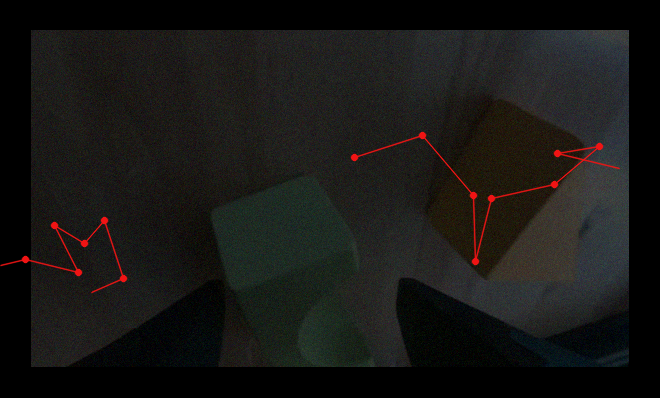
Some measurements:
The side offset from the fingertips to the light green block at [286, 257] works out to 0.9cm left.
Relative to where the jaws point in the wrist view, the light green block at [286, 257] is 2.1cm up.
